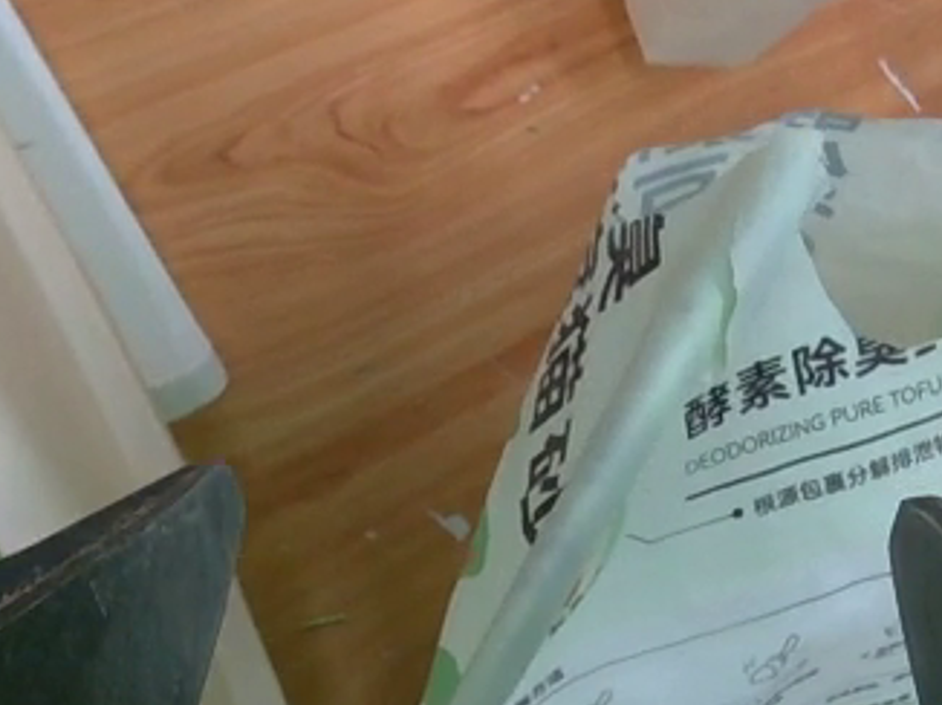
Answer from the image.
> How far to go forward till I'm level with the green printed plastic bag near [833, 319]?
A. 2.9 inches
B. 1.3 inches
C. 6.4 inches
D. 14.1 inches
A
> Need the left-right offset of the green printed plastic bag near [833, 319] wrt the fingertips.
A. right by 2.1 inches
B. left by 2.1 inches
A
